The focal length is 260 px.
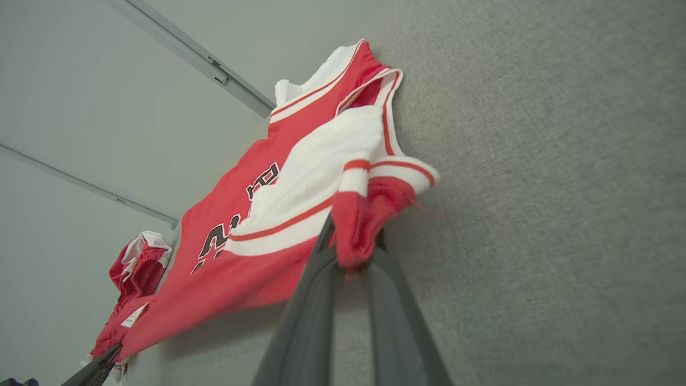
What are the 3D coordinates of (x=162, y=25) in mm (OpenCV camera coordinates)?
(-453, -416, 642)

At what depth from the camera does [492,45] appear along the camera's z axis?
0.519ft

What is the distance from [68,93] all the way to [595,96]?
1228 mm

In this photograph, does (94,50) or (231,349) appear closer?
(231,349)

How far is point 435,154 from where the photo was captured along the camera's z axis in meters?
0.154

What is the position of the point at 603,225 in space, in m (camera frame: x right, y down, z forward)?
(0.097, 0.013, 0.096)

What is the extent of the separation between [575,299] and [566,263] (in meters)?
0.013

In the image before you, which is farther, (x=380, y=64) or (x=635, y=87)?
(x=380, y=64)

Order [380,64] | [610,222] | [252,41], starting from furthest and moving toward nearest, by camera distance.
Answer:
[252,41]
[380,64]
[610,222]

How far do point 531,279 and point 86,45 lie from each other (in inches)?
41.70

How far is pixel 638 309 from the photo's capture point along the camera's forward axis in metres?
0.084

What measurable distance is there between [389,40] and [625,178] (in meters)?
0.220

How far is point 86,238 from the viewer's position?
1.112 meters

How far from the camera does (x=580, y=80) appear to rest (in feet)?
0.384

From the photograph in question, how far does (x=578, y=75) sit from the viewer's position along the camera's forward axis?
0.118 meters

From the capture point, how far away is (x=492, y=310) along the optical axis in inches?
4.42

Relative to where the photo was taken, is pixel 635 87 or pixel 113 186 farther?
pixel 113 186

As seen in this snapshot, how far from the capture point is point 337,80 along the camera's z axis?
0.792 ft

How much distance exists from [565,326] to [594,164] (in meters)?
0.064

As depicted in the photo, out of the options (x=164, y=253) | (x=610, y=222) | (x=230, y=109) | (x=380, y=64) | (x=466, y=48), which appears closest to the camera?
(x=610, y=222)

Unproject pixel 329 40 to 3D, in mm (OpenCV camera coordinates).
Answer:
(-36, -383, 666)

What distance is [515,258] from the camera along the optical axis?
0.365 feet

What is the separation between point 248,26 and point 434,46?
0.619 m
